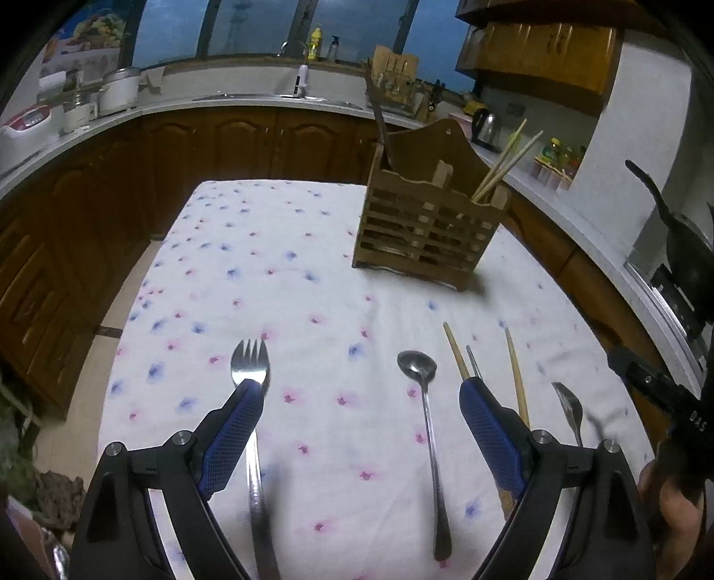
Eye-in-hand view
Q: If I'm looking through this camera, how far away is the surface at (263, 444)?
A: 16cm
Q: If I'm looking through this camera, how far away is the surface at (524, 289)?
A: 38cm
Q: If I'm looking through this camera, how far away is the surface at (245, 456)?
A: 15cm
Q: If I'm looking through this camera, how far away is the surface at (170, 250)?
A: 28cm
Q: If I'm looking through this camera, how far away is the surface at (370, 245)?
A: 31cm
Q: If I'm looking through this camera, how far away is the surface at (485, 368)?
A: 25cm
